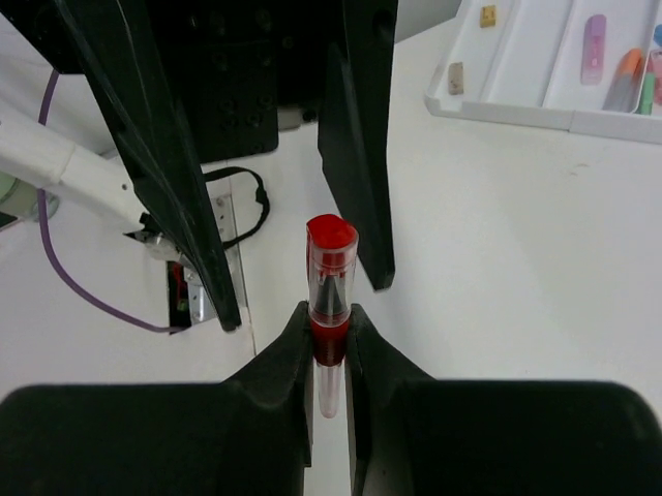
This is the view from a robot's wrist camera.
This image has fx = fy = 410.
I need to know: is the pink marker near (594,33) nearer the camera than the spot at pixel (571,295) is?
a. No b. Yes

a

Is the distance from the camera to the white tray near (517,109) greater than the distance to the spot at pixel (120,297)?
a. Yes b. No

b

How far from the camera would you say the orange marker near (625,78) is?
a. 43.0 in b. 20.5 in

b

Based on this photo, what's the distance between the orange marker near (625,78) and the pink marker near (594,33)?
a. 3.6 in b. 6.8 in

a

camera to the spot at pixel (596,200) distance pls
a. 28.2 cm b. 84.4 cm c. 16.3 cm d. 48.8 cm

d

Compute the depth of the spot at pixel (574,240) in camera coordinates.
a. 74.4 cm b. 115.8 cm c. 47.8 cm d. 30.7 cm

c

